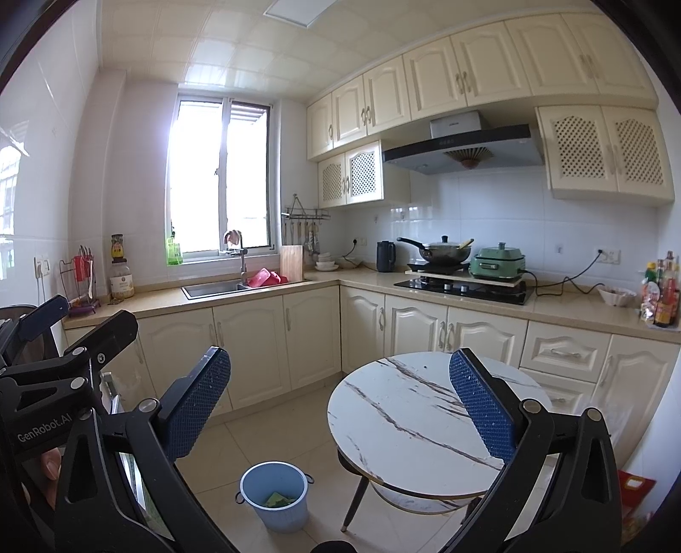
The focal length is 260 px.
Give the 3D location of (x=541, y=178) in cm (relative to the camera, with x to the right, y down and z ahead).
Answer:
(115.1, -53.9, 108.4)

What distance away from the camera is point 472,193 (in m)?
1.444

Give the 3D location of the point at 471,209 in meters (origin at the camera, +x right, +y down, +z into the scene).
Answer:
(0.845, -0.402, 1.470)

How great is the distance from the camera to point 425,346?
123.2 cm

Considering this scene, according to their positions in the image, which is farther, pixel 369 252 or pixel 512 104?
pixel 369 252

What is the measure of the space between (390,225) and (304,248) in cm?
70.7

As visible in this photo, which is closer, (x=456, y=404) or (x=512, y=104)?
(x=456, y=404)

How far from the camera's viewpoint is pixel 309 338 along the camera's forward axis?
158.6cm

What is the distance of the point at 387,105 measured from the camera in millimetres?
1353

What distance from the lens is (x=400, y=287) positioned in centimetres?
137.4

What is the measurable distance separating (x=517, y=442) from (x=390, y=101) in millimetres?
1694

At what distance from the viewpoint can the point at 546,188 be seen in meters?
1.069

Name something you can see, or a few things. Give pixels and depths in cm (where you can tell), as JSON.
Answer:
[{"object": "L-shaped counter", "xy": [553, 306], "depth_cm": 83.3}, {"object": "sink", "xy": [215, 289]}, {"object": "light blue bin", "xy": [275, 496], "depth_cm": 73.7}, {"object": "round marble table", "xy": [409, 430], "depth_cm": 43.4}]

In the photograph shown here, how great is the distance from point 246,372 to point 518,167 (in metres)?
1.957

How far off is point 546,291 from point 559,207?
1.556ft

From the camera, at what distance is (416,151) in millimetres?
1196

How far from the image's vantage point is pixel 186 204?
1.612 meters

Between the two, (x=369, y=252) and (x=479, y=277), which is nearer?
(x=479, y=277)
